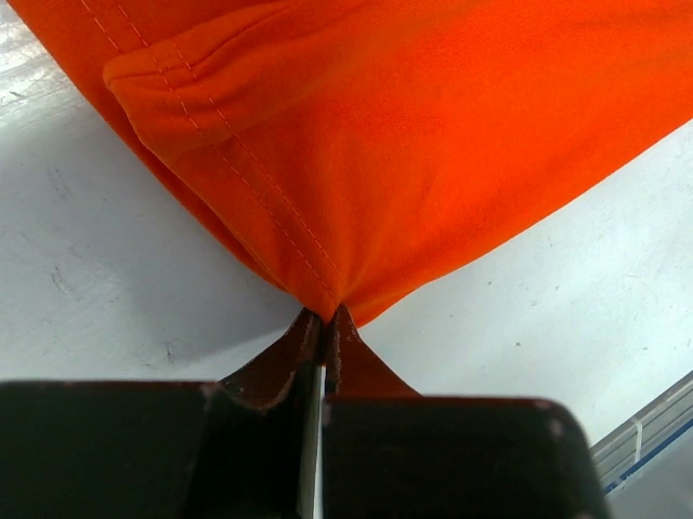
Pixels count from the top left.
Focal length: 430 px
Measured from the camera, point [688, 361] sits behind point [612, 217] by 11.5 cm.
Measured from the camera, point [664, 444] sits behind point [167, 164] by 26.7 cm.
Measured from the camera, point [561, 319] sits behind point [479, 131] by 7.4 cm.
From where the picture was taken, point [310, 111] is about 12.0 cm away.
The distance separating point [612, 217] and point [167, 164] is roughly 19.5 cm.
